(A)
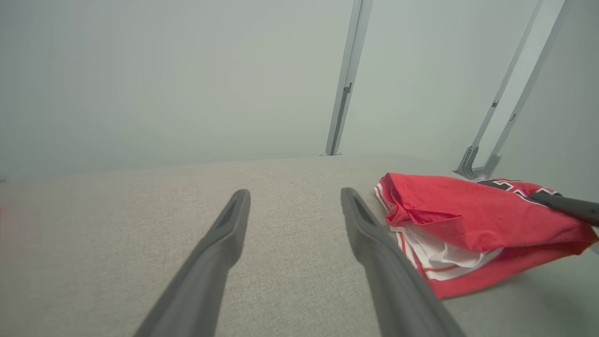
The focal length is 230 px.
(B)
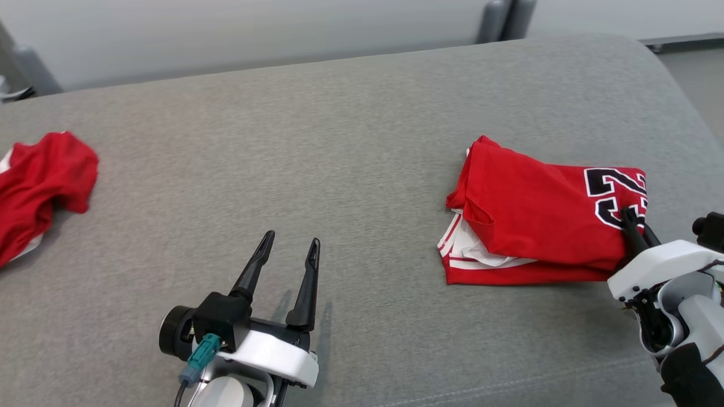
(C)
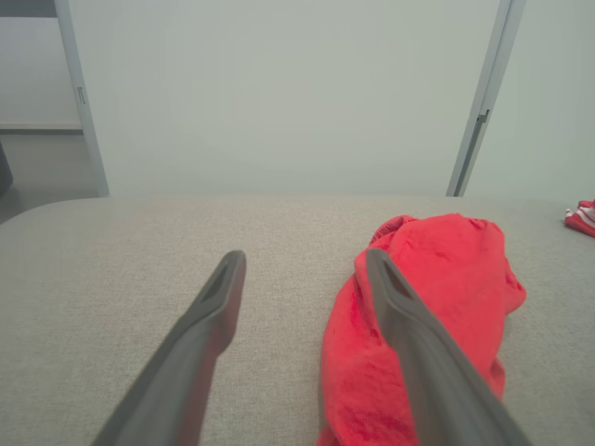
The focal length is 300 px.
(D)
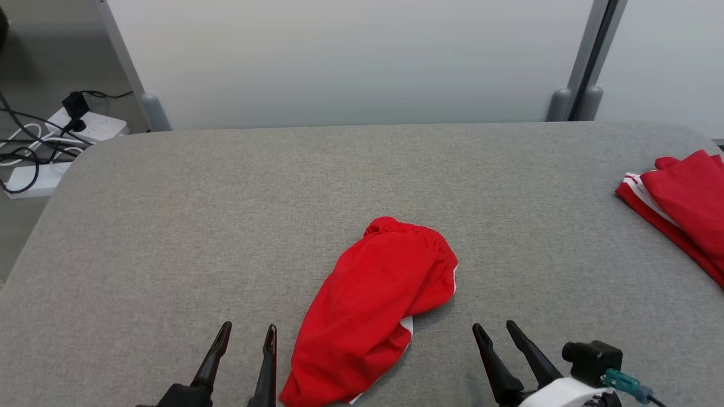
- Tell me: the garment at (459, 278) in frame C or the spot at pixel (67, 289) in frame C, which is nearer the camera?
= garment at (459, 278) in frame C
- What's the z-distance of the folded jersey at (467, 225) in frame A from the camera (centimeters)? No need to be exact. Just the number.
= 24
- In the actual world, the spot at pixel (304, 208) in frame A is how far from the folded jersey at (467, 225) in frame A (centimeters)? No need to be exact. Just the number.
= 19
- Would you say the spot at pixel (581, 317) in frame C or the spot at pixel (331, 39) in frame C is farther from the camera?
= spot at pixel (331, 39) in frame C
